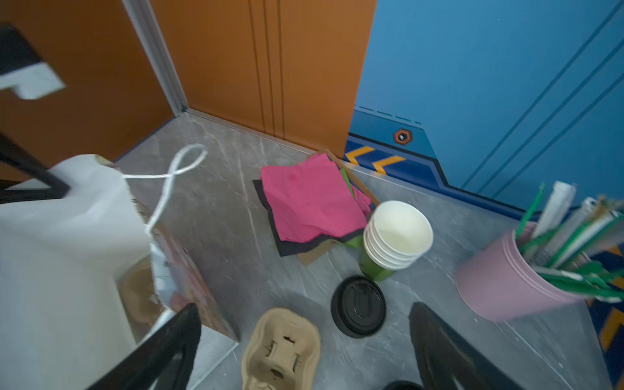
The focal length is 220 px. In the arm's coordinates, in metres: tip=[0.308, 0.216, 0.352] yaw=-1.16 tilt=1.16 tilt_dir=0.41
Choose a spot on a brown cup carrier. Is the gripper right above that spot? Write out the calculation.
Brown cup carrier: at (282, 352)
Spot straight below the gripper: (299, 362)
Offset right in the image ≈ -0.028 m
Offset up in the image ≈ 0.012 m
Image right, in the arm's axes = (cos(yaw), sin(yaw)) = (cos(-1.16), sin(-1.16)) = (0.399, -0.917)
Image up, in the arm's axes = (-sin(yaw), cos(yaw)) = (0.917, 0.399)
Move = offset right · image right + offset up · image up = -0.028 · (0.399, -0.917) + 0.012 · (0.917, 0.399) = (0.000, 0.030) m
New position = tip + move = (0.308, 0.216) + (0.000, 0.030) = (0.308, 0.246) m
Distance to move = √(0.000² + 0.030²) = 0.030 m
Lined up (within 0.02 m)? 0.030 ≥ 0.02, so no
